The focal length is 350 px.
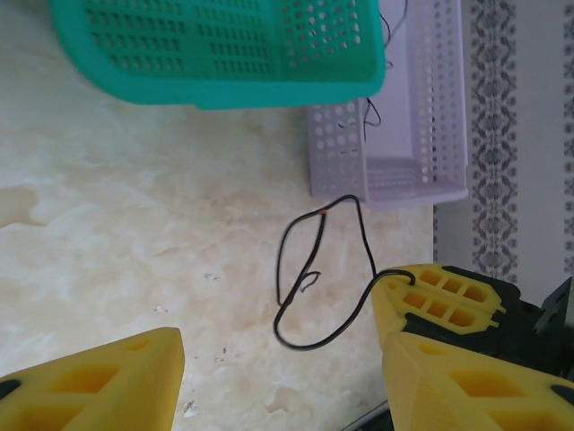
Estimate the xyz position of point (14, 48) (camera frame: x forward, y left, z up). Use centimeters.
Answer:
(22.4, 17.1, 10.9)

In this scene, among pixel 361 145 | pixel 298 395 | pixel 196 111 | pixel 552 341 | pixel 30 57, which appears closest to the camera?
pixel 552 341

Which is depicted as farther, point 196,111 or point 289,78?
point 289,78

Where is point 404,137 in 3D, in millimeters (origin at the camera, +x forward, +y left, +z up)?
(540, -190, 124)

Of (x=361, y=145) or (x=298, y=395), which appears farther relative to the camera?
(x=298, y=395)

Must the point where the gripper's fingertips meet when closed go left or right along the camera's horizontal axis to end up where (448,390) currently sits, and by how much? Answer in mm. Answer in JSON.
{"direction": "right", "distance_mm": 30}

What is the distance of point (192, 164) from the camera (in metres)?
0.307

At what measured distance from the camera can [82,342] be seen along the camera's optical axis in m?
0.249

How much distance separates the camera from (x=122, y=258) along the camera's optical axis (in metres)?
0.268

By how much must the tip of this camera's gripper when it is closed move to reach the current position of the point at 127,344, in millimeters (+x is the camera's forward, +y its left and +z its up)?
(-13, 36, 5)

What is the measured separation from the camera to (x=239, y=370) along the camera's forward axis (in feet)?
1.112

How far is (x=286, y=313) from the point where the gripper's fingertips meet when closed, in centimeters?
29.5

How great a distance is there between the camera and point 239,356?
0.339 metres

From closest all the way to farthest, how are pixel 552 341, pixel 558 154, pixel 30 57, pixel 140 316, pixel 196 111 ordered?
pixel 552 341, pixel 30 57, pixel 140 316, pixel 196 111, pixel 558 154

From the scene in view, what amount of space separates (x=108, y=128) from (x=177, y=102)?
0.104 m

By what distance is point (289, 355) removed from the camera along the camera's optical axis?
38.2 cm

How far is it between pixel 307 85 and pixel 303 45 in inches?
5.02

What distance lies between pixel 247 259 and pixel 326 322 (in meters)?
0.144

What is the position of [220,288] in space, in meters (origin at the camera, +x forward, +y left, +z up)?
(0.325, 0.056, -0.065)

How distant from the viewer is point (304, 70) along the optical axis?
35.7 cm

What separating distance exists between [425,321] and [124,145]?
9.40 inches

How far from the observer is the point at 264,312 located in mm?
360

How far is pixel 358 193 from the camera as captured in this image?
0.347m

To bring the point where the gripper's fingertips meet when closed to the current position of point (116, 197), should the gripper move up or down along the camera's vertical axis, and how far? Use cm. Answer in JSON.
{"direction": "up", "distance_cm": 5.0}

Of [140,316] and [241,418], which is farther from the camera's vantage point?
[241,418]

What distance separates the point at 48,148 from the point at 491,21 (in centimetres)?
71.0

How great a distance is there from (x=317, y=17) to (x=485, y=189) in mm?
455
